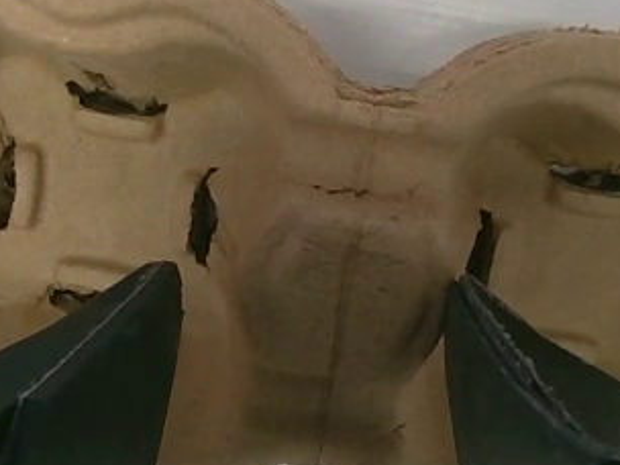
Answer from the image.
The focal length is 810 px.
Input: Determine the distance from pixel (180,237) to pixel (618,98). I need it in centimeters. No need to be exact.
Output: roughly 10 centimeters
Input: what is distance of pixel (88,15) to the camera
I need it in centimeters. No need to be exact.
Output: roughly 14 centimeters
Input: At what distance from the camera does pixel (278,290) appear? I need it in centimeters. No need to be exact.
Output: roughly 14 centimeters
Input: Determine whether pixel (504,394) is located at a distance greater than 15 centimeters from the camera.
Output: no
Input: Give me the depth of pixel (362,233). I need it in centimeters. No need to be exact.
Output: roughly 14 centimeters
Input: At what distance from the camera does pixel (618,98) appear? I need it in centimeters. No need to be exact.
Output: roughly 14 centimeters
